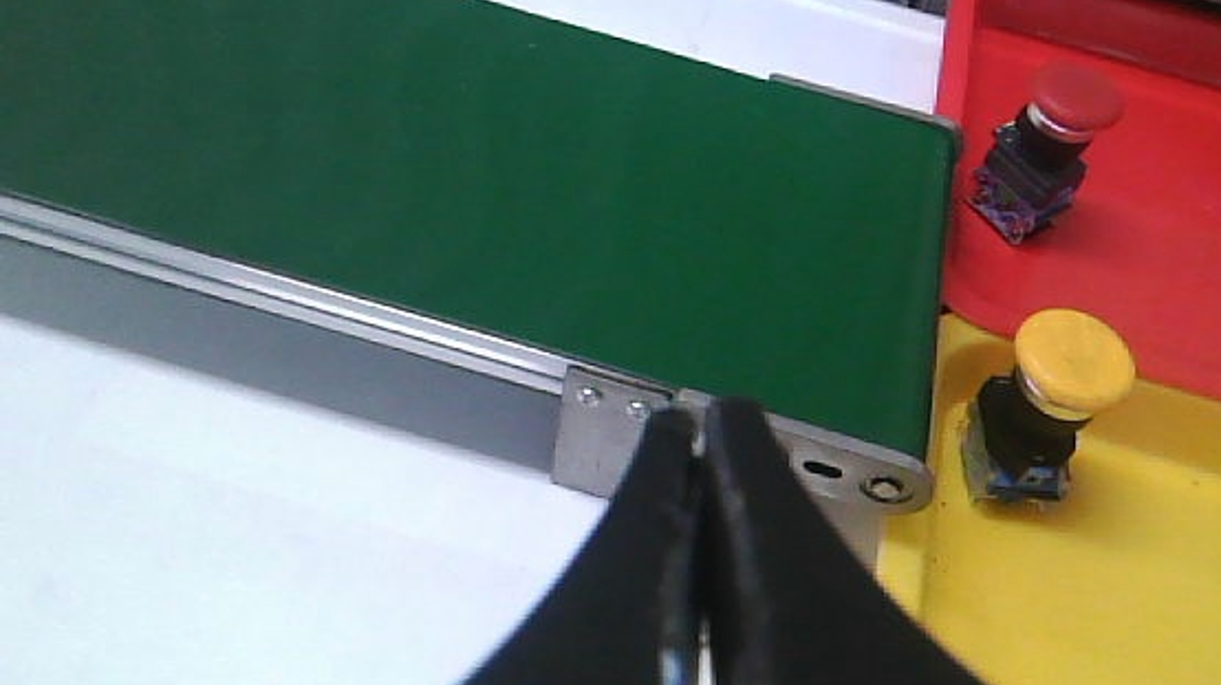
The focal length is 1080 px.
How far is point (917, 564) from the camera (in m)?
0.34
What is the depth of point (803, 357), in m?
0.34
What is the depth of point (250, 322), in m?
0.39
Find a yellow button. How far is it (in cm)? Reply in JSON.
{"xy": [1074, 362], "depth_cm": 34.2}
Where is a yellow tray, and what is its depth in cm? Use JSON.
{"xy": [1213, 595], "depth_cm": 37.8}
